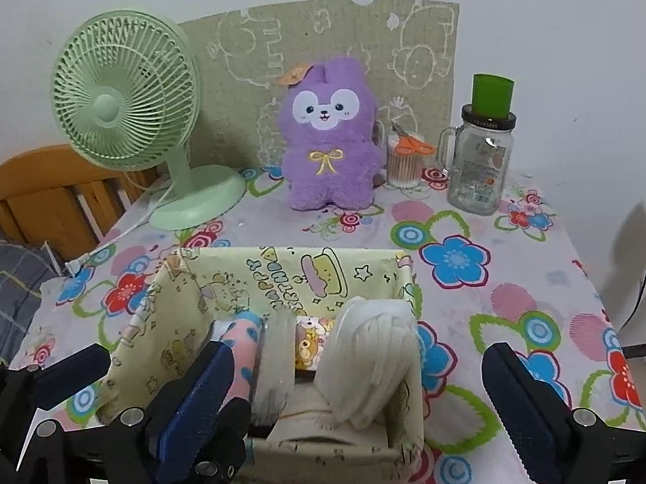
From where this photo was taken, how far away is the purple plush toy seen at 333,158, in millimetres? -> 427
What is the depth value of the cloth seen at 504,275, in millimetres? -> 362
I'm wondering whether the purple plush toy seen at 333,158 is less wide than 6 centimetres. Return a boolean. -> False
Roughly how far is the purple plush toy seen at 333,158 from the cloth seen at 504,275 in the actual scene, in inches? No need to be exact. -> 10
